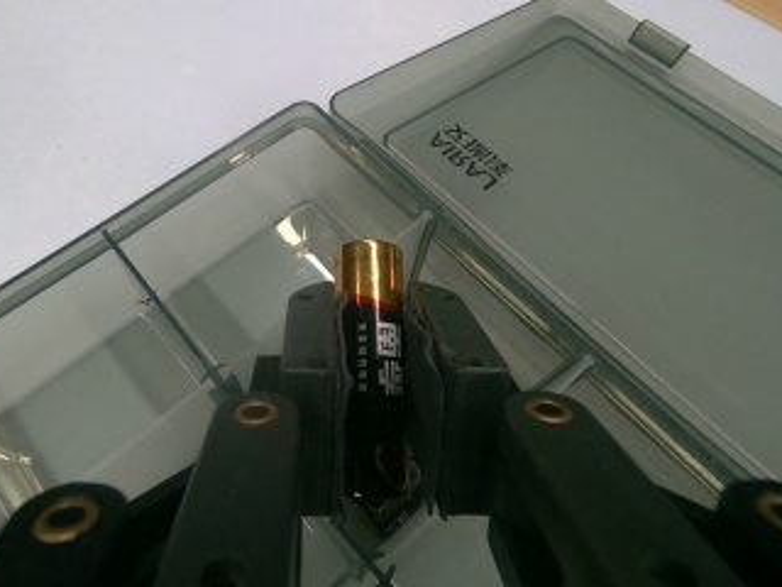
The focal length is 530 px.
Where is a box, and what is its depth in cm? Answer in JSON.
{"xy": [599, 189], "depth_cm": 18.2}
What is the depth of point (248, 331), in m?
0.16
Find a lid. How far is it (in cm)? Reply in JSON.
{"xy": [641, 189], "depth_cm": 18.2}
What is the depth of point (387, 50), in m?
0.21
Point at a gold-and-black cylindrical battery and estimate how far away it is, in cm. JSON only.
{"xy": [367, 260], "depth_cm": 9.6}
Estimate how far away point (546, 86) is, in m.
0.20
